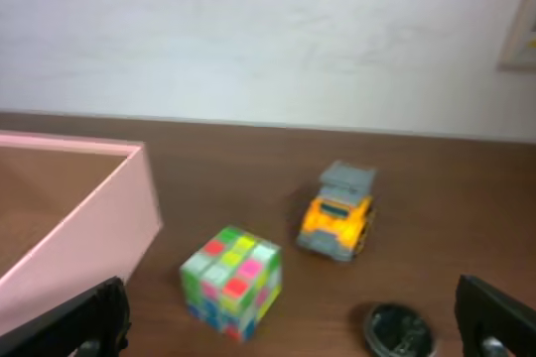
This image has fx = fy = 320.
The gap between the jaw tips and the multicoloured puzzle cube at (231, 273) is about 15.7 centimeters.
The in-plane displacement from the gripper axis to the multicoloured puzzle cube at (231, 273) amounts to 3.9 centimeters to the left and 9.5 centimeters down.
